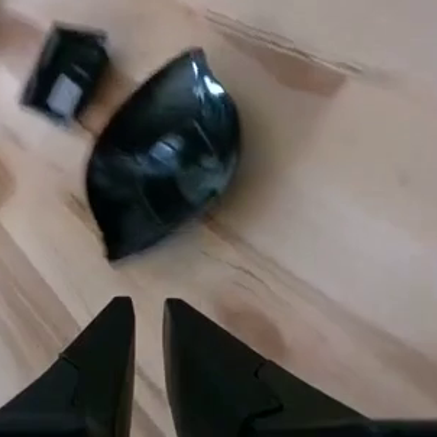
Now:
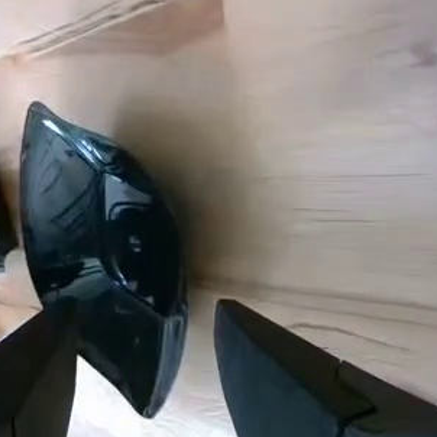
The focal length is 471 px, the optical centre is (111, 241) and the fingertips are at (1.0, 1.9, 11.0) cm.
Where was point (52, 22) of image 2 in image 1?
[236, 15]
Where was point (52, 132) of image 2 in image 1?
[193, 73]
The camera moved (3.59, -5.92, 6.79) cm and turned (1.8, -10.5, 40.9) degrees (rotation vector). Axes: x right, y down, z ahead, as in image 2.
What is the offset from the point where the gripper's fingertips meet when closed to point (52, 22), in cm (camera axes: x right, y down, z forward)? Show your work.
Same point in image 1: (236, 15)
Lens distortion: small
Corrected for the turn = (236, 15) rotated by (-1.8, 10.5, -40.9) degrees = (141, -31)
Parallax in x = 141 − 52 = 89 px
Pixels from centre = 141 − 111 = 30 px
Depth = (focal length × move right − pixels from centre × move ahead) ÷ parallax = (471 × 3.59 − 30 × 6.79) ÷ 89 = (1690.89 − 203.7) ÷ 89 = 1487.19 ÷ 89 = 16.7 cm
Right of the camera = (x − centre x) × depth ÷ focal length = (52 − 111) × 16.7 ÷ 471 = -2.1 cm
Down from the camera = (y − centre y) × depth ÷ focal length = (22 − 241) × 16.7 ÷ 471 = -7.8 cm
From the fingertips = (right, down, depth) − fingertips = (-2.1, -7.8, 16.7) − (1.0, 1.9, 11.0) = (-3.1, -9.7, 5.7) cm
Would the fingertips close on that exact spot? no
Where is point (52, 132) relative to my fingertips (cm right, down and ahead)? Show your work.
Same point in image 1: (193, 73)
Lens distortion: small
Corrected for the turn = (193, 73) rotated by (-1.8, 10.5, -40.9) degrees = (147, 42)
Parallax in x = 147 − 52 = 95 px
Pixels from centre = 147 − 111 = 36 px
Depth = (focal length × move right − pixels from centre × move ahead) ÷ parallax = (471 × 3.59 − 36 × 6.79) ÷ 95 = (1690.89 − 244.44) ÷ 95 = 1446.45 ÷ 95 = 15.2 cm
Right of the camera = (x − centre x) × depth ÷ focal length = (52 − 111) × 15.2 ÷ 471 = -1.9 cm
Down from the camera = (y − centre y) × depth ÷ focal length = (132 − 241) × 15.2 ÷ 471 = -3.5 cm
From the fingertips = (right, down, depth) − fingertips = (-1.9, -3.5, 15.2) − (1.0, 1.9, 11.0) = (-2.9, -5.4, 4.2) cm
Would the fingertips close on that exact spot? no
